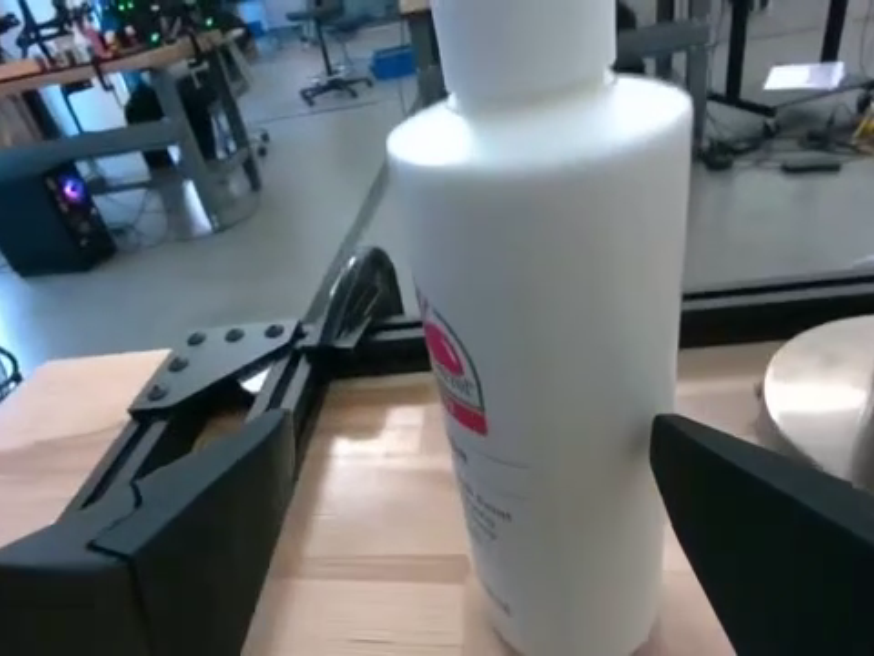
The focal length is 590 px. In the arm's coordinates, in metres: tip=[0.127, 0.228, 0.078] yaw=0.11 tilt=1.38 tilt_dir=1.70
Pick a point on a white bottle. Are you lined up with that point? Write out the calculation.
White bottle: pixel (552, 310)
Spot straight below the gripper: (474, 436)
Offset right in the image ≈ 0.013 m
Offset up in the image ≈ -0.007 m, after correcting for the viewing angle (in raw pixels, the point is above the landing spot)
Image right, in the arm's axes = (cos(yaw), sin(yaw)) = (cos(0.11), sin(0.11)) = (0.994, 0.110)
Image up, in the arm's axes = (-sin(yaw), cos(yaw)) = (-0.110, 0.994)
Move = offset right · image right + offset up · image up = 0.013 · (0.994, 0.110) + (-0.007) · (-0.110, 0.994) = (0.014, -0.006) m
Target = tip + move = (0.127, 0.228) + (0.014, -0.006) = (0.141, 0.222) m
Length of the move = √(0.014² + (-0.006)²) = 0.015 m
Lined up (within 0.02 m)? 0.015 < 0.02, so yes
